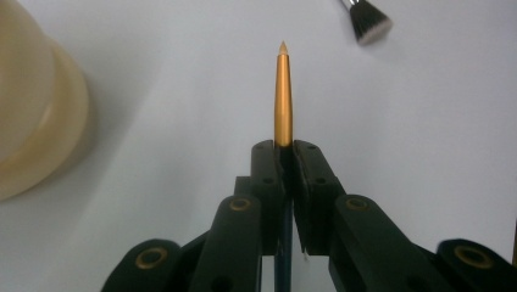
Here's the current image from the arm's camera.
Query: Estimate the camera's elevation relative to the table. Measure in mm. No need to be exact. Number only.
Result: 162
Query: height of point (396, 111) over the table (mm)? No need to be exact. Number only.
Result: 0
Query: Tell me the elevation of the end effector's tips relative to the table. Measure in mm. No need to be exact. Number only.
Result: 53
